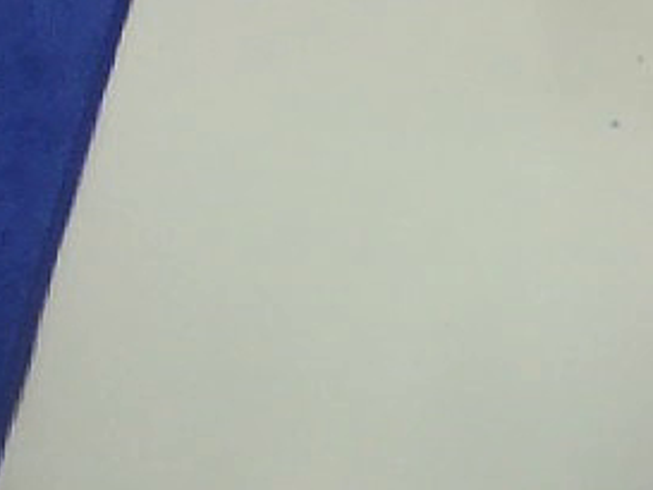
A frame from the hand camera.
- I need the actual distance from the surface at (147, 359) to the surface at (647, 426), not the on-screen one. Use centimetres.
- Estimated: 15.2 cm.
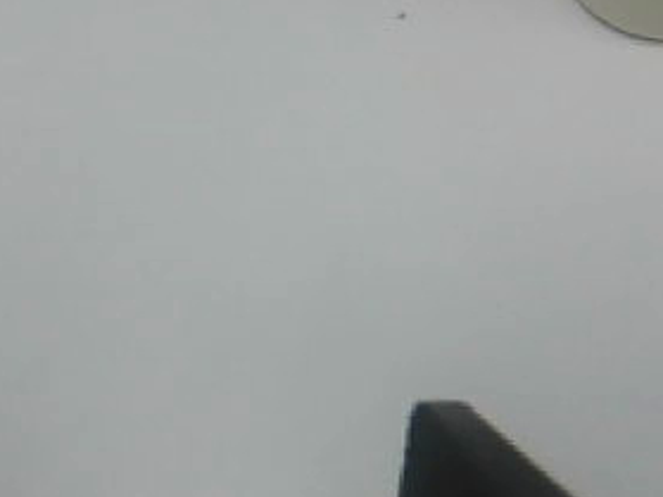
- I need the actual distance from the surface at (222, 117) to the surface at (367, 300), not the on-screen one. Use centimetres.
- Estimated: 8.0 cm.
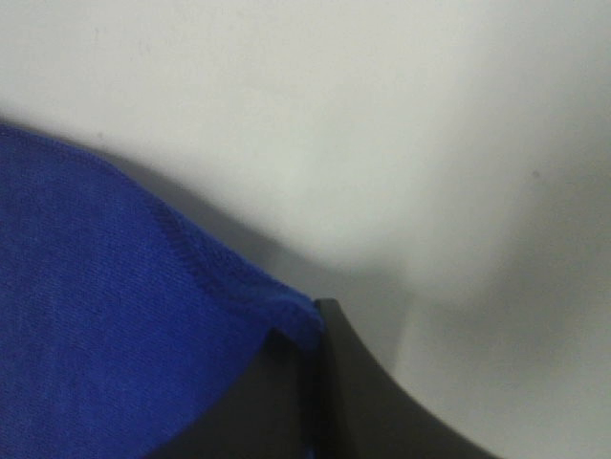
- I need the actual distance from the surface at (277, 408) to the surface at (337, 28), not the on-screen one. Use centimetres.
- Estimated: 11.7 cm.
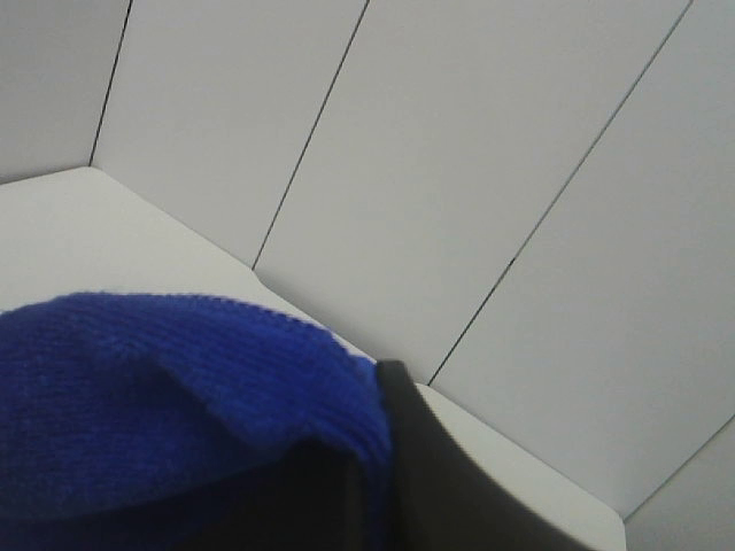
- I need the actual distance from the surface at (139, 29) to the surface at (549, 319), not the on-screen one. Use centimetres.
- Estimated: 72.4 cm.
